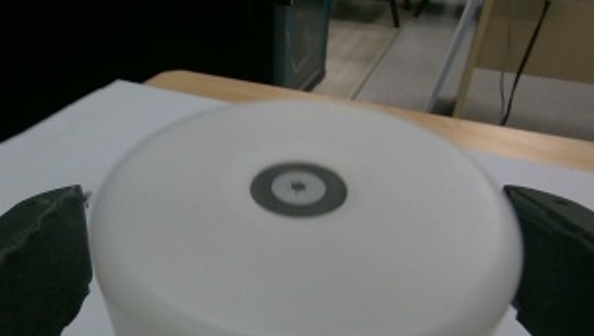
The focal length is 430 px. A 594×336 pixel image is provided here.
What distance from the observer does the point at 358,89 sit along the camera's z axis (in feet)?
7.009

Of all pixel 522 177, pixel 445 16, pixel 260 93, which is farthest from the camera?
pixel 445 16

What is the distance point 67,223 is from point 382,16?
3490 millimetres

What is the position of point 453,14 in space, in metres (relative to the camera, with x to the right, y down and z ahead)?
(1.167, -1.157, 3.385)

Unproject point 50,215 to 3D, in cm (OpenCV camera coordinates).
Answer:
(-4.5, 0.9, 7.4)

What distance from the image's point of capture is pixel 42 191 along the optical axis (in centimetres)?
27.3

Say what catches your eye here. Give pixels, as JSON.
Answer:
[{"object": "cylinder", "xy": [299, 268]}]

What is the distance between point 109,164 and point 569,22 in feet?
4.676

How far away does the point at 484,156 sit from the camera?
1.092 feet

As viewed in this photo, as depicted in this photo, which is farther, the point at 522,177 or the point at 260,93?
the point at 260,93

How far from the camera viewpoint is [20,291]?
0.213 feet

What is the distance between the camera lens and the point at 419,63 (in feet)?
8.018

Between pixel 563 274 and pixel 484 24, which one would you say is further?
pixel 484 24

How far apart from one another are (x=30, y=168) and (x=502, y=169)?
340mm

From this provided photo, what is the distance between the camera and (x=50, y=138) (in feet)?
1.082

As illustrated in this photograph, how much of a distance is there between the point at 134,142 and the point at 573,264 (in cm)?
31.0

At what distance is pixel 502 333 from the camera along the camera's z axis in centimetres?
20.2

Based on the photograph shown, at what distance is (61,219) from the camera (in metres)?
0.077
